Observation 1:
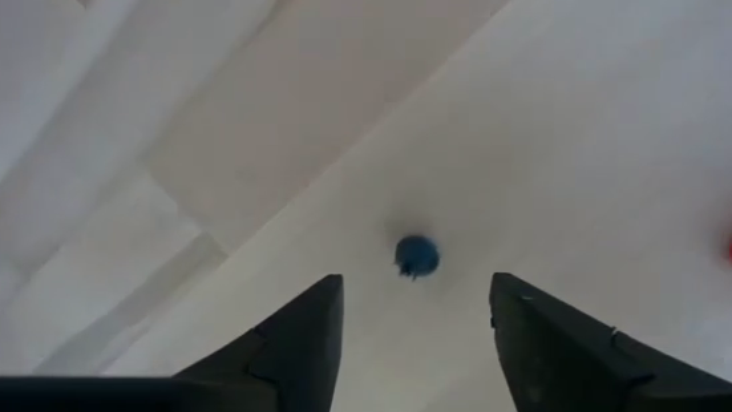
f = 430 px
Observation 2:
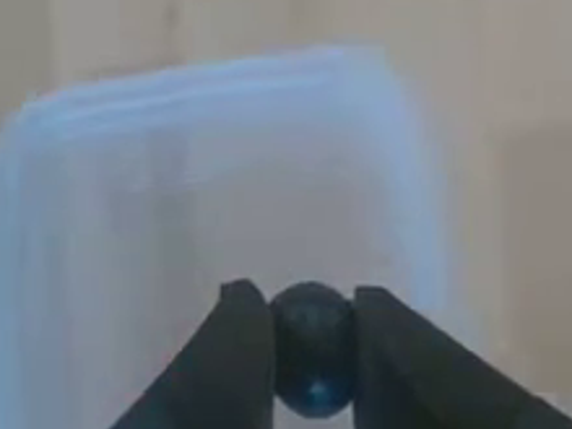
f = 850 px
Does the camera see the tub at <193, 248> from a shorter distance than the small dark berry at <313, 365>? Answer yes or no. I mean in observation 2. No.
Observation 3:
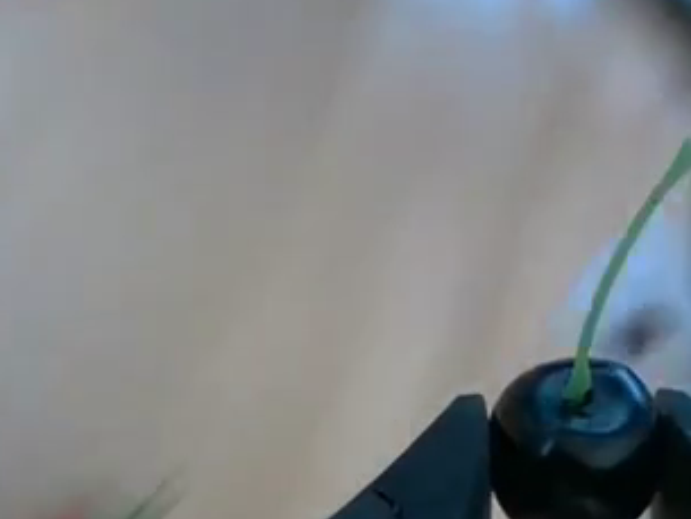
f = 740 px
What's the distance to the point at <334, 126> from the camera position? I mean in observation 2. 26 cm.
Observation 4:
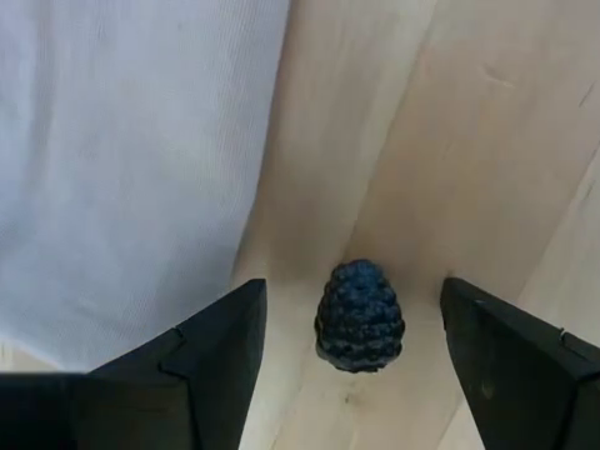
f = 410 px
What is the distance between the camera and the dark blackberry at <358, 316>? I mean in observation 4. 9 cm.
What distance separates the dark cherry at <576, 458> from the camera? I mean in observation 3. 8 cm.
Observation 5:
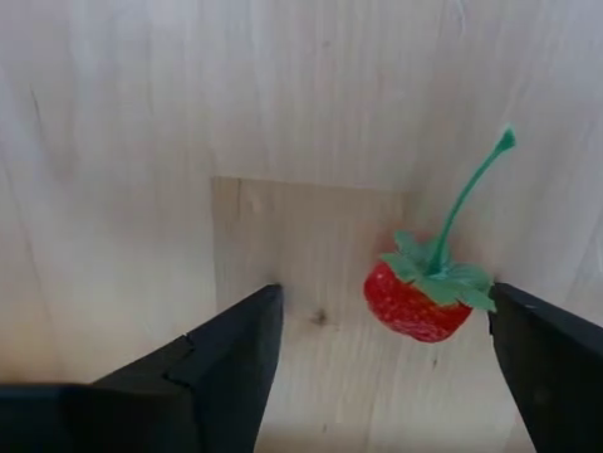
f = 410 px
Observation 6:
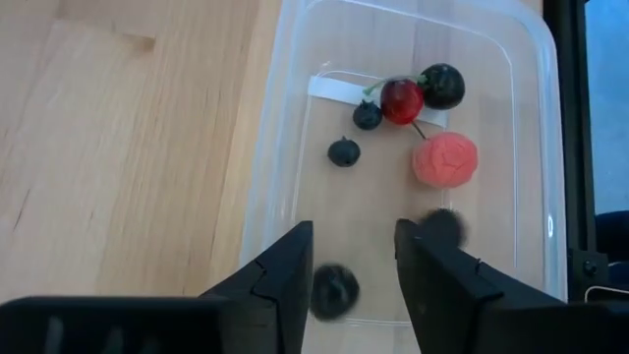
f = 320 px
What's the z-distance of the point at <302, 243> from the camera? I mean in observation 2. 26 cm.
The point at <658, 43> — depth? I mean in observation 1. 13 cm.
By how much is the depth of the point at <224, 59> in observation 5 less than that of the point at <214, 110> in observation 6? 8 cm.
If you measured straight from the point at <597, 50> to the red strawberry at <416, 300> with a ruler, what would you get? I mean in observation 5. 6 cm.
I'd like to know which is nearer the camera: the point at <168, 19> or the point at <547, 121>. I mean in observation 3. The point at <168, 19>.
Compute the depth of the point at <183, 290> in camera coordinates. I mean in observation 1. 16 cm.
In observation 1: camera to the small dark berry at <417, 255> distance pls 15 cm.
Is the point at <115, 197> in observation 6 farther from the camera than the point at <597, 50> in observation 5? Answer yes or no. Yes.
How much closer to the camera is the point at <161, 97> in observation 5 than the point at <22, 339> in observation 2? 19 cm.
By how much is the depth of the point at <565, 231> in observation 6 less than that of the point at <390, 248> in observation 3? 18 cm.
